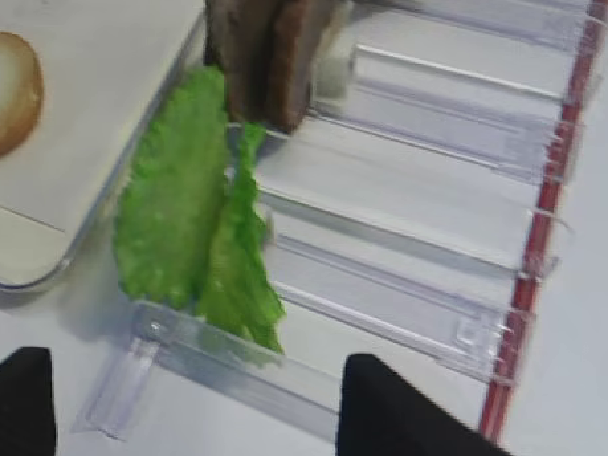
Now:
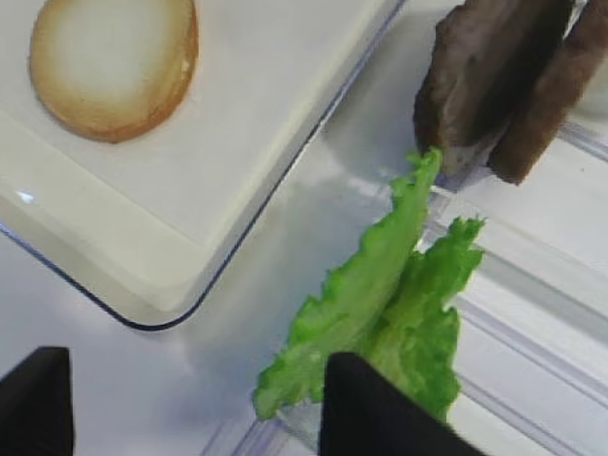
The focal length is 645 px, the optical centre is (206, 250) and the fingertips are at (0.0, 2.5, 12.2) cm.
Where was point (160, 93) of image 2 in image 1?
[14, 116]
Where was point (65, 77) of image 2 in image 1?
out of view
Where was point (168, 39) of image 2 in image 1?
[17, 79]
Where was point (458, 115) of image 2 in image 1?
[233, 65]
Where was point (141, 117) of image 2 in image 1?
out of view
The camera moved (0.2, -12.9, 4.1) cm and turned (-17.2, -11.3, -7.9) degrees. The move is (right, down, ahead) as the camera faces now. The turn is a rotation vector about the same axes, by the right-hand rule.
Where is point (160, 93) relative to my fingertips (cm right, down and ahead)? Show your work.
Match in image 1: (14, 116)
Lens distortion: small
Without the rotation = (14, 116) rotated by (17.2, 11.3, 7.9) degrees = (168, -116)
Shift in y = -116 - 93 = -209 px
Pixels from centre = -116 - 250 = -366 px
Depth = (focal length * move down - pixels from centre * move ahead) / shift = (645 * (-12.9) - (-366) * 4.1) / (-209) = (-8320.5 - (-1500.6)) / (-209) = -6819.9 / (-209) = 32.6 cm
Right of the camera = (x - centre x) * depth / focal length = (160 - 206) * 32.6 / 645 = -2.3 cm
Down from the camera = (y - centre y) * depth / focal length = (93 - 250) * 32.6 / 645 = -7.9 cm
Offset = (right, down, depth) - fingertips = (-2.3, -7.9, 32.6) - (0.0, 2.5, 12.2) = (-2.3, -10.4, 20.4) cm
Between the fingers? no
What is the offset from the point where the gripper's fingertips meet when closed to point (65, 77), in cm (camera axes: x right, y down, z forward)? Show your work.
Match in image 1: out of view, so can't triangulate
Depth by eye ~ 34.3 cm
Right of the camera = (x - centre x) * depth / focal length = (65 - 206) * 34.3 / 645 = -7.5 cm
Down from the camera = (y - centre y) * depth / focal length = (77 - 250) * 34.3 / 645 = -9.2 cm
Offset = (right, down, depth) - fingertips = (-7.5, -9.2, 34.3) - (0.0, 2.5, 12.2) = (-7.5, -11.7, 22.1) cm
Between the fingers? no
